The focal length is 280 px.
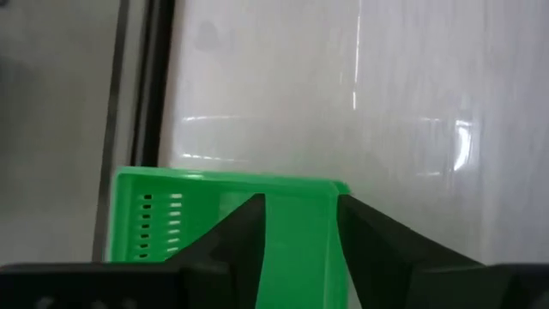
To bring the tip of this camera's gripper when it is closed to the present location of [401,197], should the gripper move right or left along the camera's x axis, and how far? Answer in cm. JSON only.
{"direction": "right", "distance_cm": 7.5}

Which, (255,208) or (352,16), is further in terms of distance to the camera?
(352,16)

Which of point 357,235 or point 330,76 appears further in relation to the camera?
point 330,76

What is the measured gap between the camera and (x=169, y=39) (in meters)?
0.27

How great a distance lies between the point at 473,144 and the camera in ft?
0.58

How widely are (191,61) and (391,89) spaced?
176 millimetres

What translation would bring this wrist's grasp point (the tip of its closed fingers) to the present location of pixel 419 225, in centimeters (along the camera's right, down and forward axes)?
(8.5, 2.7, 7.6)

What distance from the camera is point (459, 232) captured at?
17.8 cm

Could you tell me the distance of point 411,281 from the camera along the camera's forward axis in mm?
58

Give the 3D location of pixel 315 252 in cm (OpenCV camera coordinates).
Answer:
(2.8, 7.0, 20.2)

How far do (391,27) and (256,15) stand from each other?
0.11 m

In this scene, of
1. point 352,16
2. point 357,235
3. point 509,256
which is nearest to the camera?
point 357,235

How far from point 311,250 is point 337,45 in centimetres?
15.5

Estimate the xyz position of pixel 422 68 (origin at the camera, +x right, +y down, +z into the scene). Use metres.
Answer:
(0.100, -0.061, 0.190)

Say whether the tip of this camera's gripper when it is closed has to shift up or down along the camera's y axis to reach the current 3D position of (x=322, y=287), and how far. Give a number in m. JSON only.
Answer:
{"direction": "down", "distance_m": 0.075}

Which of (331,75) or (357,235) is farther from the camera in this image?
(331,75)

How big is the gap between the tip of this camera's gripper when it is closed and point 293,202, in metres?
0.10

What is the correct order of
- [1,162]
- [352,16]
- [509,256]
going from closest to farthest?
1. [509,256]
2. [352,16]
3. [1,162]

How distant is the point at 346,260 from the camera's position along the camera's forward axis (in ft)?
0.31

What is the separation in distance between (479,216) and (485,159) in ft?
0.12

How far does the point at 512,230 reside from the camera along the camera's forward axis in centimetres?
16.8

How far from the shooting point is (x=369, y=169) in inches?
7.82

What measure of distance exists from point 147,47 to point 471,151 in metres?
0.28

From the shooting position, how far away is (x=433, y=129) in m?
0.19

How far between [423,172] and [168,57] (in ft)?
0.80

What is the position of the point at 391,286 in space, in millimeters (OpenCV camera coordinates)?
(27, 31, 66)

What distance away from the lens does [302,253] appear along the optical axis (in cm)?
20.6
